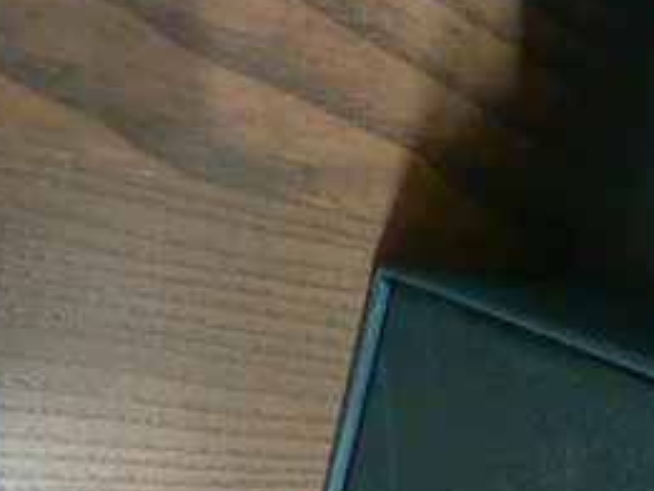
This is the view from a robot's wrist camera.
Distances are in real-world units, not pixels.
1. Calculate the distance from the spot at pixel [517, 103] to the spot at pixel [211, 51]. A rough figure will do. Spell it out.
Seven centimetres.
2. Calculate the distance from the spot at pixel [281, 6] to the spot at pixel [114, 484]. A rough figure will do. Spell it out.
Nine centimetres.
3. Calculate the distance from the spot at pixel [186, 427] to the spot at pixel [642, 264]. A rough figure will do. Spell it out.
Thirteen centimetres.
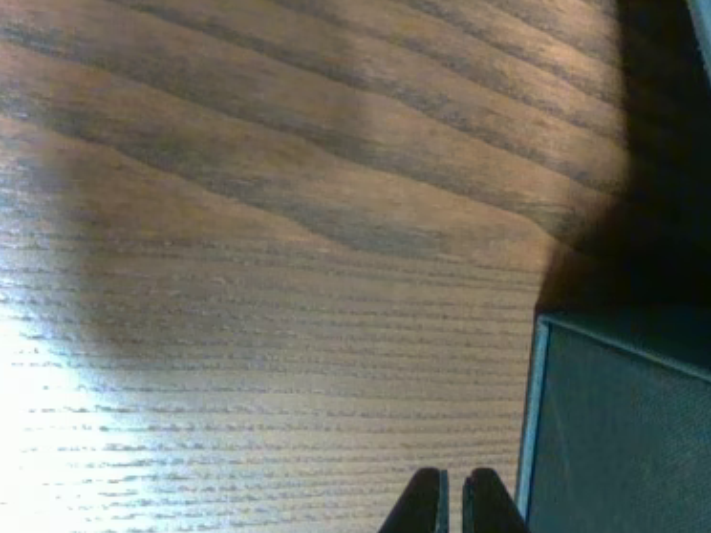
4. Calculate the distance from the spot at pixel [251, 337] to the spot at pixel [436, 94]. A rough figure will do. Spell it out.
Seven centimetres.
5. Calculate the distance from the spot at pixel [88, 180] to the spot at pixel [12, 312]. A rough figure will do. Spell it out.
Three centimetres.
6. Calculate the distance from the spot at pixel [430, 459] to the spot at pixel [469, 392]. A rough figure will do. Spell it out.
Two centimetres.
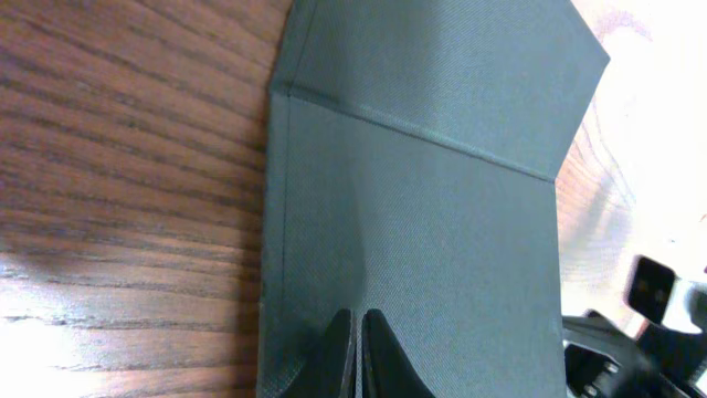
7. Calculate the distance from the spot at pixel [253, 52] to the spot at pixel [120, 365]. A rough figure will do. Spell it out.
Nine centimetres.
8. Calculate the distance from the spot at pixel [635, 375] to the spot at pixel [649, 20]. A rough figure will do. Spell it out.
Twenty-three centimetres.
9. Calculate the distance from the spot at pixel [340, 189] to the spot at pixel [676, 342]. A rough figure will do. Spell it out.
Twenty-seven centimetres.
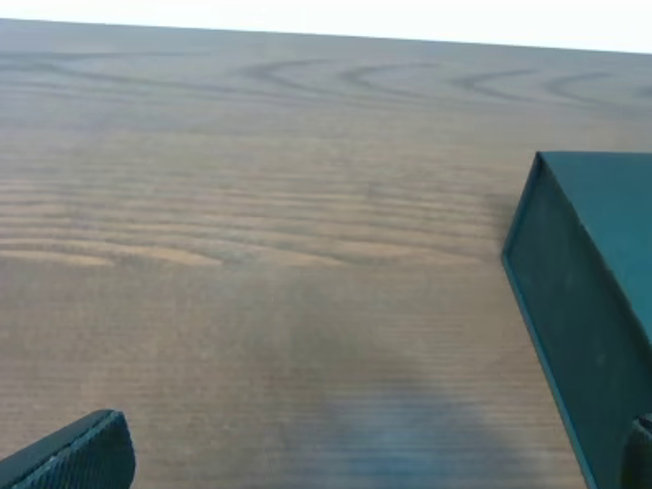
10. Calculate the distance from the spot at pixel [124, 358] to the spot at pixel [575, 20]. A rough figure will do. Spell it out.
Fifty-eight centimetres.
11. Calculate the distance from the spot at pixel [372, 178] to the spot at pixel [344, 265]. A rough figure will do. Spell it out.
Nine centimetres.
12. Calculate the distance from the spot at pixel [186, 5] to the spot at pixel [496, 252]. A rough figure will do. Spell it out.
Forty-two centimetres.
